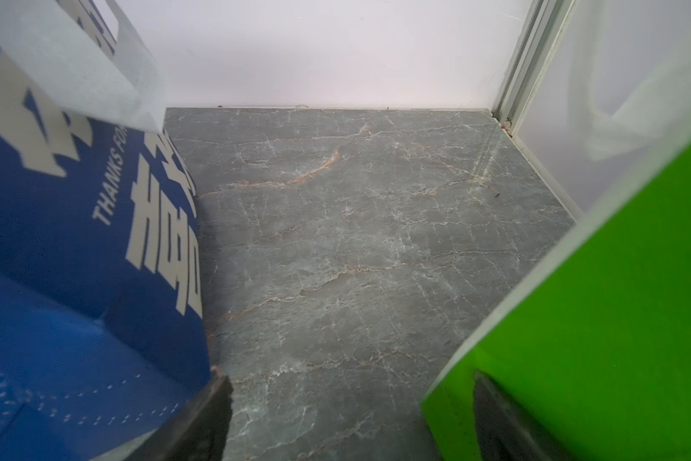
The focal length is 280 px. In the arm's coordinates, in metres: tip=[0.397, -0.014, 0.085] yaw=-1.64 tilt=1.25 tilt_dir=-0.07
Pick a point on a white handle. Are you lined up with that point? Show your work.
White handle: pixel (104, 98)
Where the gripper would land if lowered vertically: (349, 446)
Offset right in the picture ≈ -0.099 m
Offset up in the picture ≈ 0.081 m
Picture right, in the arm's axes = (cos(yaw), sin(yaw)) = (cos(-1.64), sin(-1.64)) = (-0.069, -0.998)
Picture up, in the arm's axes = (-sin(yaw), cos(yaw)) = (0.998, -0.069)
Move = offset right × picture right + offset up × picture up = -0.099 × (-0.069, -0.998) + 0.081 × (0.998, -0.069) = (0.088, 0.093) m
Goal = tip + move = (0.397, -0.014) + (0.088, 0.093) = (0.485, 0.079) m
Distance to move = √(0.088² + 0.093²) = 0.128 m
Lined up (within 0.02 m)? 0.128 ≥ 0.02, so no
